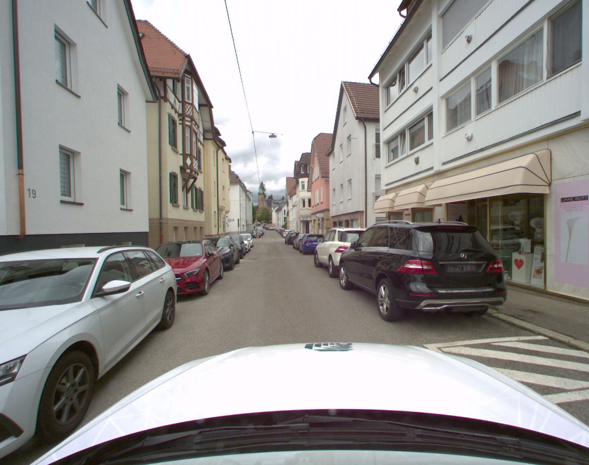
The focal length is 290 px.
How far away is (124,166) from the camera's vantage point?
11.5 meters

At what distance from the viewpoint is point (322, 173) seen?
3095 centimetres

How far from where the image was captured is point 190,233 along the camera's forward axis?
69.9ft

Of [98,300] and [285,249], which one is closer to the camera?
[98,300]

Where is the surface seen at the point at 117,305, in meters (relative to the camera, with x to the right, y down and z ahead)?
(-1.91, 0.79, 3.43)

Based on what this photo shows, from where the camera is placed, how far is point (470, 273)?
402 centimetres

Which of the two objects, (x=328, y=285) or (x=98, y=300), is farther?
(x=328, y=285)

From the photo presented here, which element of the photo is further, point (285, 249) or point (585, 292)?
point (285, 249)

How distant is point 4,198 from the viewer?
21.6 ft

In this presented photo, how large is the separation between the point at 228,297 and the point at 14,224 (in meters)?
4.58

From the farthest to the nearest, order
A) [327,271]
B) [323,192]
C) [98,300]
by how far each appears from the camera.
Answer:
1. [323,192]
2. [327,271]
3. [98,300]

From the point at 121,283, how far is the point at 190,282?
414 cm

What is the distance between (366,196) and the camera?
1911 cm

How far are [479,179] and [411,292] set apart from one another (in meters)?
4.37

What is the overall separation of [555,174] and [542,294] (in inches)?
99.8

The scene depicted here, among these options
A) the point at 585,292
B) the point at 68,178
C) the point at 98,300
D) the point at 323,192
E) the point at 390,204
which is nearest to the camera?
the point at 98,300

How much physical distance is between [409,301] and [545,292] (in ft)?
13.3

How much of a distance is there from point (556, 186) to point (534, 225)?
1.07 m

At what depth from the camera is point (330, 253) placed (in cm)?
1017

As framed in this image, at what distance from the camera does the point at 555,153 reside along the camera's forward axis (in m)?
5.46

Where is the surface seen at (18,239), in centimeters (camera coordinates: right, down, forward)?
(-575, 15, 681)

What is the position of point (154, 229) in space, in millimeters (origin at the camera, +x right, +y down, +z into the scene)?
(-7389, -142, 16568)

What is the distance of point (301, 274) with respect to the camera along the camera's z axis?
10757 mm
